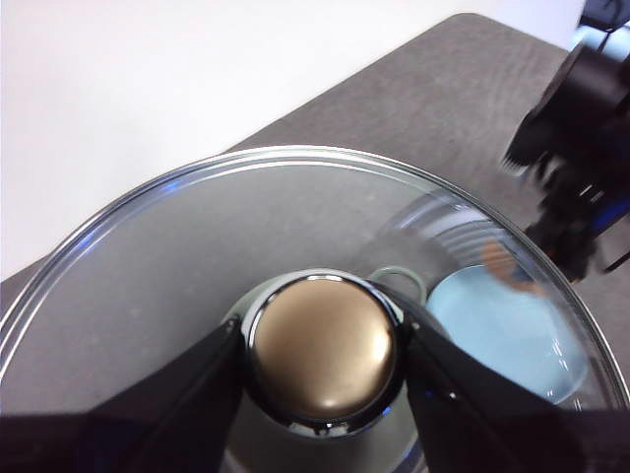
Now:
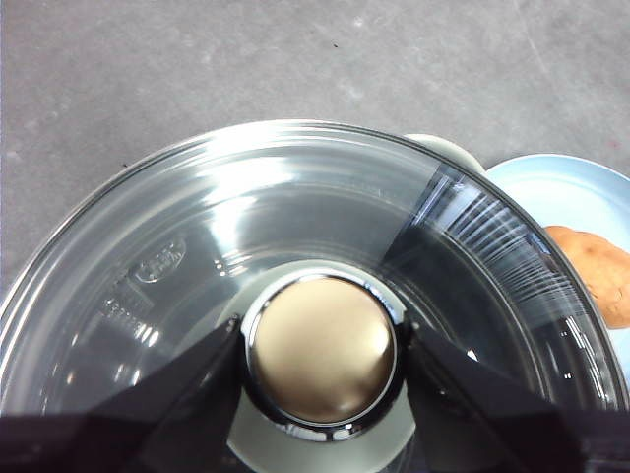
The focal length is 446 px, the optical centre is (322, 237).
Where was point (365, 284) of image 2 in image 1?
moved
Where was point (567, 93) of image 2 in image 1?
hidden
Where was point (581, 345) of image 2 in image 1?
hidden
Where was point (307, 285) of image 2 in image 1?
moved
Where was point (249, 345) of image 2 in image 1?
moved
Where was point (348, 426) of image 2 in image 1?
moved
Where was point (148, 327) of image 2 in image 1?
hidden
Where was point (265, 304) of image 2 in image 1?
moved
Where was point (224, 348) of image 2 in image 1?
on the gripper
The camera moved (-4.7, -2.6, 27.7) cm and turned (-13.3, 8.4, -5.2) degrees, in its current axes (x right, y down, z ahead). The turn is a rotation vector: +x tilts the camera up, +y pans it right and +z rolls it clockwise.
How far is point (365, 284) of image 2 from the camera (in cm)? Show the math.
Match in image 1: it moved, so can't triangulate
Estimated depth ≈ 11.7 cm
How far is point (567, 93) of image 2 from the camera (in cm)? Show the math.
Match in image 1: hidden, so can't triangulate
Estimated depth ≈ 43.8 cm
